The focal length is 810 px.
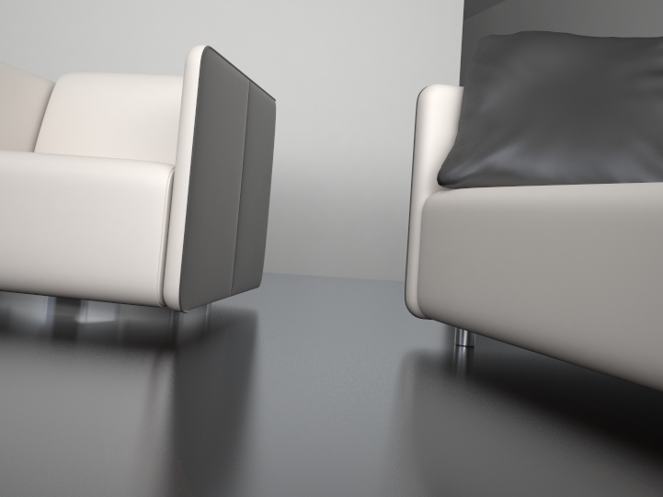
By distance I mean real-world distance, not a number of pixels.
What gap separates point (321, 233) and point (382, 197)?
0.38m

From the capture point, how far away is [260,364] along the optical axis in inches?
61.6

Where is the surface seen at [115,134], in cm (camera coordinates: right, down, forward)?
(-65, -34, 240)

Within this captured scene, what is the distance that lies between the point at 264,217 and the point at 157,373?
1.21 m

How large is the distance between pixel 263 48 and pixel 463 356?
2540mm

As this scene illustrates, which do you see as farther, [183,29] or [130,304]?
[183,29]

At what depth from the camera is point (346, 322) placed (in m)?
2.31

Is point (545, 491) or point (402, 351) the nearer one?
point (545, 491)

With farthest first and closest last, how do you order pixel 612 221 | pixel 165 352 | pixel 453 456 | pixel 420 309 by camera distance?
pixel 420 309 → pixel 165 352 → pixel 612 221 → pixel 453 456

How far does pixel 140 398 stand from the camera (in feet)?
3.96

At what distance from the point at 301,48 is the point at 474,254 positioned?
2.52m

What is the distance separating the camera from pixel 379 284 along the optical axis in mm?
3920

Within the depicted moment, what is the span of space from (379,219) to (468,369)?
255cm

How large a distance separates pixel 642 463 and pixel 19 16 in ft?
11.2

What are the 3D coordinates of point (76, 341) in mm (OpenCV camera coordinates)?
(-506, 183, 1628)

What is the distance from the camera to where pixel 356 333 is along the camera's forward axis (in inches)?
83.6

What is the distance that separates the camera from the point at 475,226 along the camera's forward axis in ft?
5.93

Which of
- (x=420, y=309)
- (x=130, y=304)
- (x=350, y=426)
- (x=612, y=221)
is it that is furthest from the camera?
(x=420, y=309)

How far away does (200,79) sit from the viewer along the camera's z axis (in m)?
1.77

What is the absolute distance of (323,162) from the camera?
163 inches

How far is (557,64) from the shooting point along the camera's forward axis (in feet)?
6.63

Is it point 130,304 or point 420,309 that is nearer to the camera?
point 130,304

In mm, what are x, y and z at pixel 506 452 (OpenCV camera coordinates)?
(223, 257, 1106)
